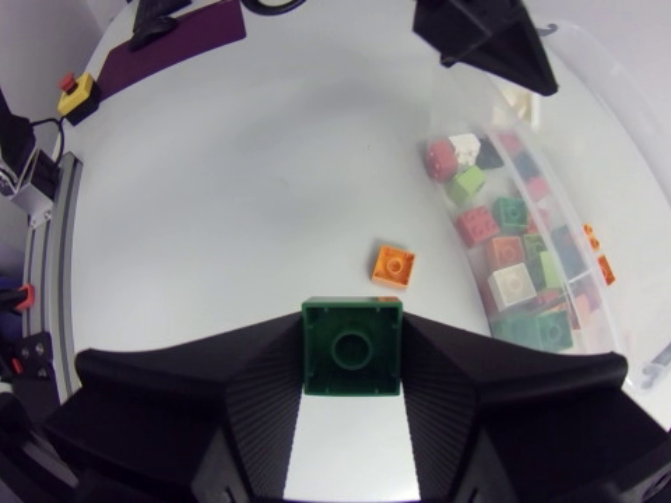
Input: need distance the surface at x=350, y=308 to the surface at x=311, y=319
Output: Approx. 1.3cm
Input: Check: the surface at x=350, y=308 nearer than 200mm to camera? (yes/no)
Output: Yes
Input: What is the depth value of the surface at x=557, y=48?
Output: Approx. 41.5cm
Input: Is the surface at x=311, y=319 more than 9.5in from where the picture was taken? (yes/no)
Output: No
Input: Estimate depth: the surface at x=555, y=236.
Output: Approx. 12.2cm
